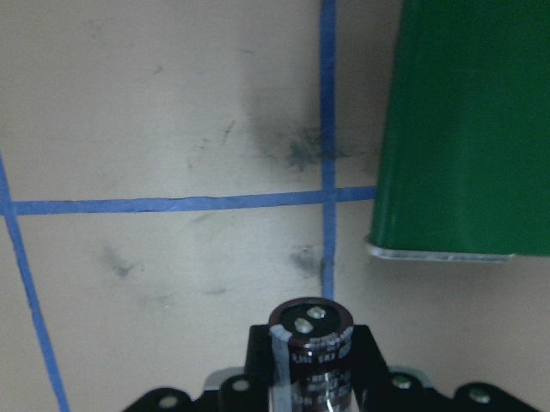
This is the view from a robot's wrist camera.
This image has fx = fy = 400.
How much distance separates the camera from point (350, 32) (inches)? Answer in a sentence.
From where the picture was taken, point (350, 32) is about 10.2 inches away.
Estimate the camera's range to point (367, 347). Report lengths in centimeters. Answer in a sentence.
The estimated depth of point (367, 347) from the camera is 13.8 centimeters.
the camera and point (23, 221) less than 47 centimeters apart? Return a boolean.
true
